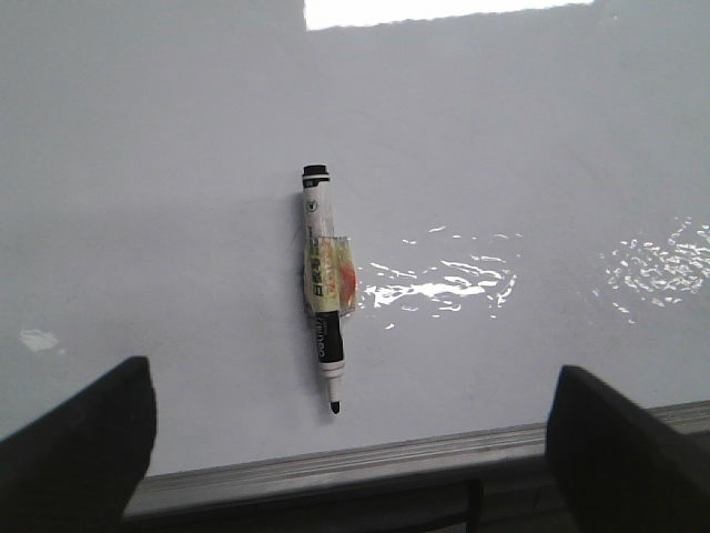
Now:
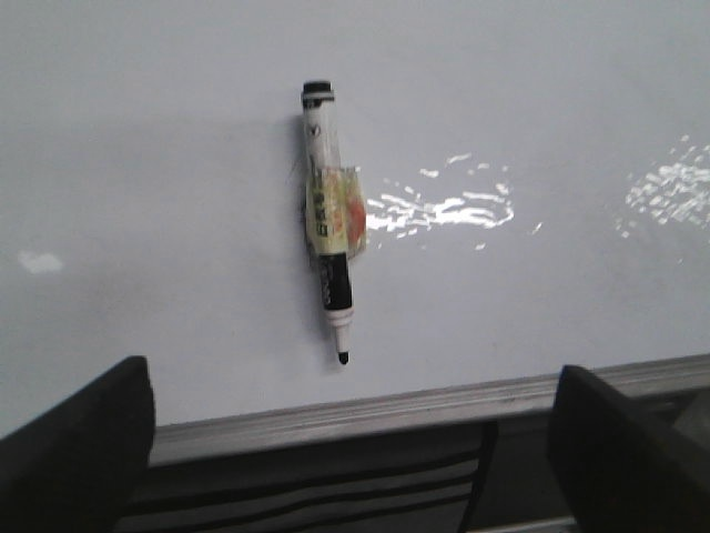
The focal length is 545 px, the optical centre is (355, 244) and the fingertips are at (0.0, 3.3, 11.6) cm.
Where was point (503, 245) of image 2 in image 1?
[476, 307]
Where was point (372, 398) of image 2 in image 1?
[362, 447]
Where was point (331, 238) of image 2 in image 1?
[325, 298]
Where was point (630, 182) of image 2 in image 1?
[584, 252]
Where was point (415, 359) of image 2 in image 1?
[400, 410]
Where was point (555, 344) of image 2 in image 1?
[523, 397]
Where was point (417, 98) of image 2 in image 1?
[399, 180]
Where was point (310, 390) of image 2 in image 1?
[305, 439]
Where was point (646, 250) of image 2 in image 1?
[601, 312]
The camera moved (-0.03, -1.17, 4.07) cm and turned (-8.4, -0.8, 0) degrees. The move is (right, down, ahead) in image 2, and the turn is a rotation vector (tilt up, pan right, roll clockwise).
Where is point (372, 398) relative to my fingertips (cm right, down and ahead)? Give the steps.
Same point in image 1: (362, 447)
Lens distortion: small
Without the rotation = (362, 447) rotated by (8.4, 0.8, 0) degrees = (369, 360)
Parallax in y = 360 − 398 = -38 px
Pixels from centre = 360 − 244 = 116 px
Depth = (focal length × move down − pixels from centre × move ahead) ÷ parallax = (545 × (-1.17) − 116 × 4.07) ÷ (-38) = (-637.65 − 472.12) ÷ (-38) = -1109.77 ÷ (-38) = 29.2 cm
Right of the camera = (x − centre x) × depth ÷ focal length = (372 − 355) × 29.2 ÷ 545 = 0.9 cm
Down from the camera = (y − centre y) × depth ÷ focal length = (398 − 244) × 29.2 ÷ 545 = 8.3 cm
Offset = (right, down, depth) − fingertips = (0.9, 8.3, 29.2) − (0.0, 3.3, 11.6) = (0.9, 5.0, 17.6) cm
If I closed now, would that point be between the fingertips? no
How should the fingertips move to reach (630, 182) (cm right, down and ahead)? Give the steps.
Same point in image 1: (584, 252)
Lens distortion: small
Without the rotation = (584, 252) rotated by (8.4, 0.8, 0) degrees = (595, 171)
Parallax in x = 595 − 630 = -35 px
Pixels from centre = 595 − 355 = 240 px
Depth = (focal length × move right − pixels from centre × move ahead) ÷ parallax = (545 × (-0.03) − 240 × 4.07) ÷ (-35) = (-16.35 − 976.8) ÷ (-35) = -993.15 ÷ (-35) = 28.4 cm
Right of the camera = (x − centre x) × depth ÷ focal length = (630 − 355) × 28.4 ÷ 545 = 14.3 cm
Down from the camera = (y − centre y) × depth ÷ focal length = (182 − 244) × 28.4 ÷ 545 = -3.2 cm
Offset = (right, down, depth) − fingertips = (14.3, -3.2, 28.4) − (0.0, 3.3, 11.6) = (14.3, -6.5, 16.8) cm
If I closed now, would that point be between the fingertips? no
